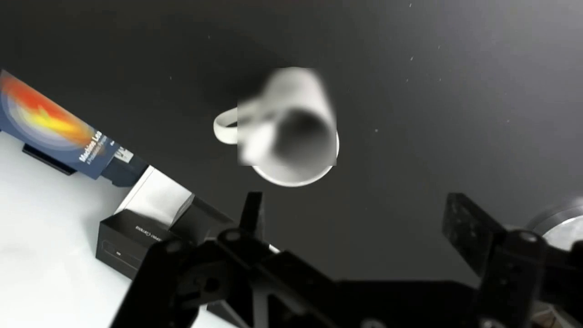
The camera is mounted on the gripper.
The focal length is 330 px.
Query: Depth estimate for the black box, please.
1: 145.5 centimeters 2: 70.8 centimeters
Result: 2
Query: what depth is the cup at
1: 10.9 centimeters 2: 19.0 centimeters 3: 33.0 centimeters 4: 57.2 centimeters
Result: 3
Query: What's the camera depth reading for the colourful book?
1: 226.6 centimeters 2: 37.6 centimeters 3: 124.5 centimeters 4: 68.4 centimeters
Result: 4
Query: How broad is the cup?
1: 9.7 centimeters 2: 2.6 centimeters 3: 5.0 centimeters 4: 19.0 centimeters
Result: 1
